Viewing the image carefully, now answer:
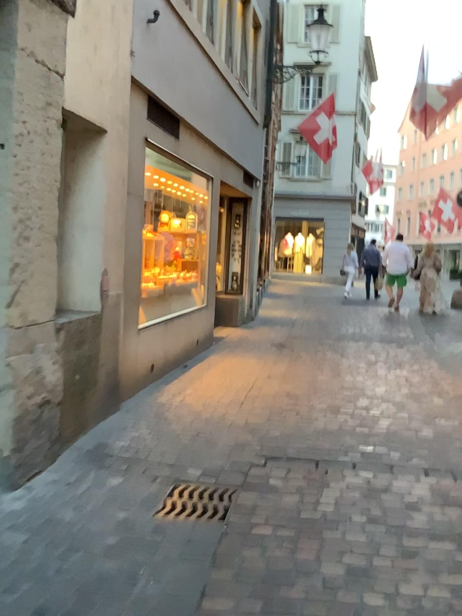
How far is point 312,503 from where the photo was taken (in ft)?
11.8

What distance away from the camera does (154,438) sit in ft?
15.1

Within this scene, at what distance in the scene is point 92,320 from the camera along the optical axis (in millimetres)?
4552

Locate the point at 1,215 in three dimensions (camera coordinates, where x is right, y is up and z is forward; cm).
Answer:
(-116, 47, 336)

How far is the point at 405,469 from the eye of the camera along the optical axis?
13.8 ft

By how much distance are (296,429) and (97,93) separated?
2792 mm

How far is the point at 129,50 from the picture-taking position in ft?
15.2

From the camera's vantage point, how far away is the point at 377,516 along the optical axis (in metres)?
3.44

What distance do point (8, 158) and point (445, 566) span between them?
2.80 meters

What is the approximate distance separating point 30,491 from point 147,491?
0.61m

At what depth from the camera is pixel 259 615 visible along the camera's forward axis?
97.4 inches

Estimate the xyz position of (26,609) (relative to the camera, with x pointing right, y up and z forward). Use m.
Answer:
(-0.72, -1.06, 2.41)

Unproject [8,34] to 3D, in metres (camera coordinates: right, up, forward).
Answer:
(-1.11, 1.36, 3.26)

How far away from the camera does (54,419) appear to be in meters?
3.89

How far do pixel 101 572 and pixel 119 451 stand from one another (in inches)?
61.6

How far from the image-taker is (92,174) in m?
4.57

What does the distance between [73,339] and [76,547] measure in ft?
5.10
